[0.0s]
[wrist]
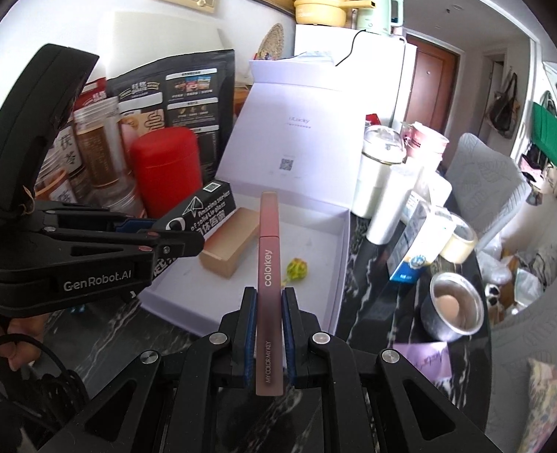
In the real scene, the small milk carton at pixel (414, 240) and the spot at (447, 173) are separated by 655 mm, point to point.
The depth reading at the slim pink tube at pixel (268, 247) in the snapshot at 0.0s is 136 mm.
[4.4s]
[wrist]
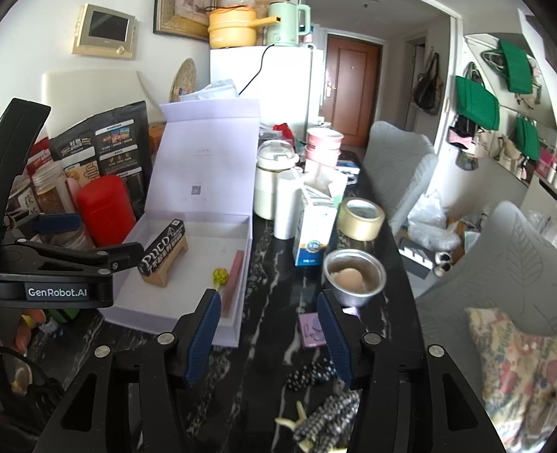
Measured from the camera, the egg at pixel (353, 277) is 335 mm away.
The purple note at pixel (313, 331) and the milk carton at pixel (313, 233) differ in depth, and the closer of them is the purple note.
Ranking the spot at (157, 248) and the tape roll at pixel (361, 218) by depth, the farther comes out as the tape roll at pixel (361, 218).
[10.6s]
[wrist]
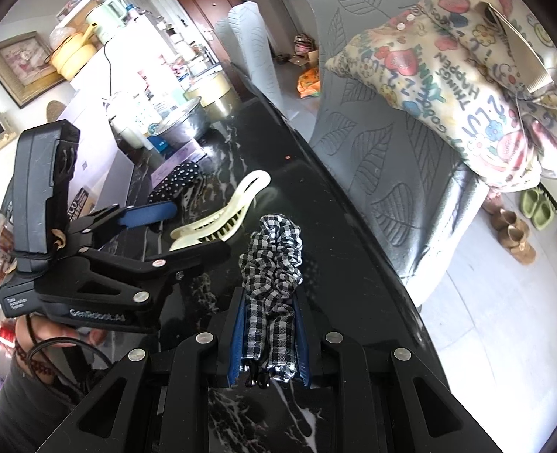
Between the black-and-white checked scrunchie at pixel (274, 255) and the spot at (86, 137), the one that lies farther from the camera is the spot at (86, 137).
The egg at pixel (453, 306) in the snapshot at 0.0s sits 223 mm from the camera.
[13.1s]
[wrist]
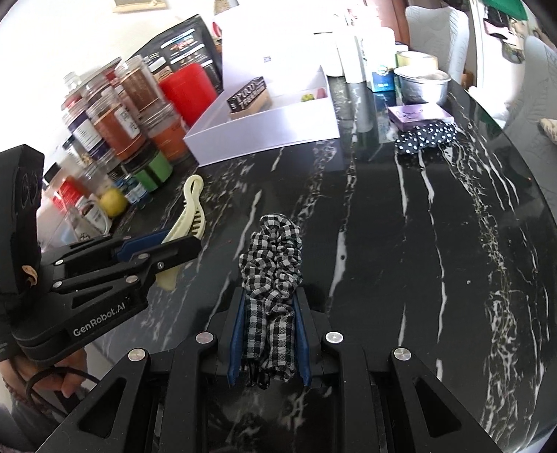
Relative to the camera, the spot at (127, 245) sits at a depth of 144 mm.
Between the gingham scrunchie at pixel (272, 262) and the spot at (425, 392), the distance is 98 mm.
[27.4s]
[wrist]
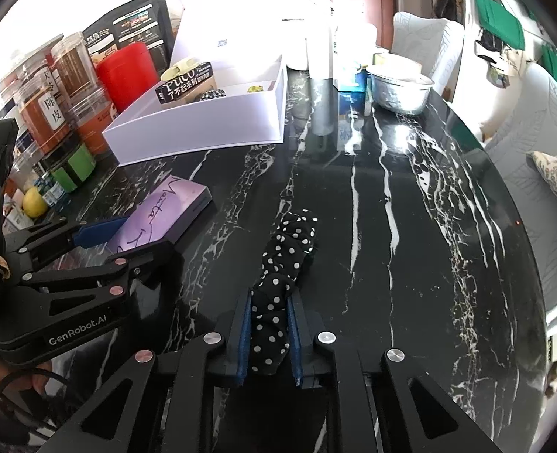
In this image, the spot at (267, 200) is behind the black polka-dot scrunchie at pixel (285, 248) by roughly 53 mm.
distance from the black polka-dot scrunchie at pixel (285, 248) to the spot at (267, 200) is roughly 63 mm
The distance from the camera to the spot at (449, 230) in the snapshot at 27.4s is 144 mm.
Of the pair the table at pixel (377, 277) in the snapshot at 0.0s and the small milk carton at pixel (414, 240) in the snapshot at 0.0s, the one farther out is the table.
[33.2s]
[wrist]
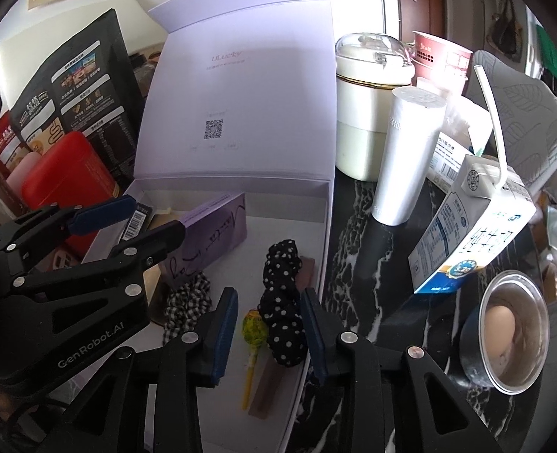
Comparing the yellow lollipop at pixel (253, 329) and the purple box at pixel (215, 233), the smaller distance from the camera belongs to the yellow lollipop.
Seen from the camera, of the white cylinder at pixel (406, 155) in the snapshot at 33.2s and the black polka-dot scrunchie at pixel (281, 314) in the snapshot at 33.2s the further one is the white cylinder.
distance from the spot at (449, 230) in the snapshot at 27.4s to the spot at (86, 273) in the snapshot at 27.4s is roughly 245 mm
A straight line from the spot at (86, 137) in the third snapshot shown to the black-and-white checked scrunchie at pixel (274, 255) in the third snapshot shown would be 600 mm long.
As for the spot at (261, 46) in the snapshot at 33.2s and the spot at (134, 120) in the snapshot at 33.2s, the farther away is the spot at (134, 120) in the snapshot at 33.2s.
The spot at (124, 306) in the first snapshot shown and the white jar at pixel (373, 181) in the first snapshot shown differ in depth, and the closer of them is the spot at (124, 306) in the first snapshot shown.
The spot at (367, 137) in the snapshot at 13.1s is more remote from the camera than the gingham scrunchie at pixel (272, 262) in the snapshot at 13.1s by 142 mm.
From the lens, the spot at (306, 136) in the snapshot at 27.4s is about 228 mm away.
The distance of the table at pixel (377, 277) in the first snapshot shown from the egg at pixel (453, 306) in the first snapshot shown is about 125 mm.
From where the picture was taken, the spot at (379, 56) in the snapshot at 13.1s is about 288 mm away.
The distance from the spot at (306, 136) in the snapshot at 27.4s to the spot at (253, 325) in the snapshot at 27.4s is 196 mm.
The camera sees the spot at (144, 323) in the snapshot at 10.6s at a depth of 85 mm.
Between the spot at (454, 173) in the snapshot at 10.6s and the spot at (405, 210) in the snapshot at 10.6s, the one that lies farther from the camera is the spot at (405, 210) in the snapshot at 10.6s.
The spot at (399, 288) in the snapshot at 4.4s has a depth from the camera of 365 mm.
